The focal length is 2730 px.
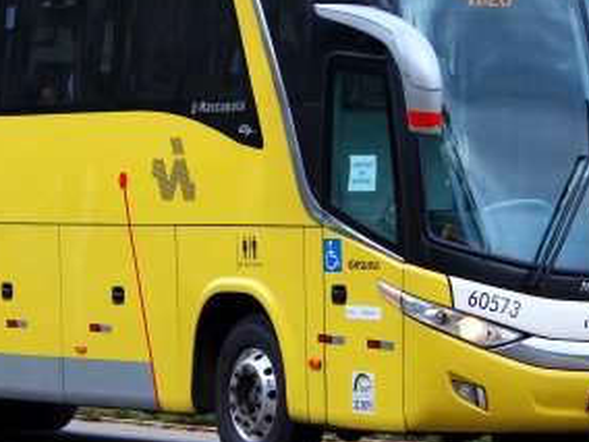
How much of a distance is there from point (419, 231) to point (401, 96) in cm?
78

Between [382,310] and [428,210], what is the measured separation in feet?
2.16

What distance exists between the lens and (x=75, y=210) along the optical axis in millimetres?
18382

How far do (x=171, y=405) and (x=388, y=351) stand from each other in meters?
2.26

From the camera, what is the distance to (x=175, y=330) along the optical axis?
57.2ft

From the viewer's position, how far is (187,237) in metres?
17.3

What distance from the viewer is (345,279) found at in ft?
52.5

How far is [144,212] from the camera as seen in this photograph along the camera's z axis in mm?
17730

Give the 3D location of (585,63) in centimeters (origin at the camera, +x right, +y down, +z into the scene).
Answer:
(171, -93, 1609)

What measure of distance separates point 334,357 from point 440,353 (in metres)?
0.86

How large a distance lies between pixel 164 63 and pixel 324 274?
2.14 metres

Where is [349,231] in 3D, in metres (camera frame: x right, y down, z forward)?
(0.32, 0.06, 16.00)

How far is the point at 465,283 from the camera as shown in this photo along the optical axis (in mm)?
15423

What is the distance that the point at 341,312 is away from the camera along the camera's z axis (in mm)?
16026

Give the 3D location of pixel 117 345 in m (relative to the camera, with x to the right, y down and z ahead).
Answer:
(-1.17, 0.82, 18.03)

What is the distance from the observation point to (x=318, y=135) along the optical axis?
16.2 m

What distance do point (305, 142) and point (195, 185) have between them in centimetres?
119

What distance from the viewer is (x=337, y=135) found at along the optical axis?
16.2 meters
